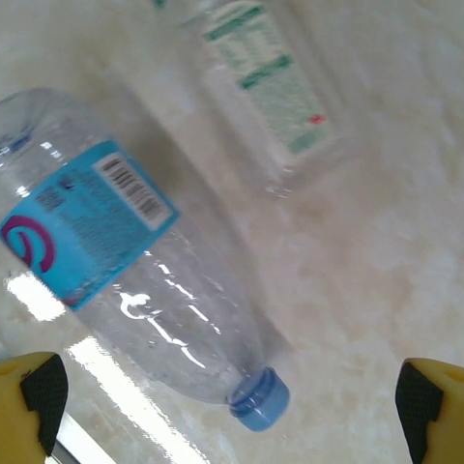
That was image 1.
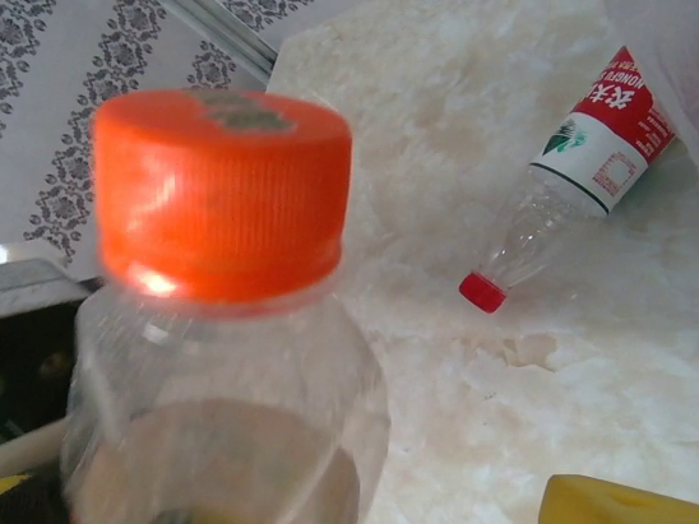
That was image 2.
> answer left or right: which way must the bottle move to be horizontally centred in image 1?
Right.
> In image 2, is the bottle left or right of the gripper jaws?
Right.
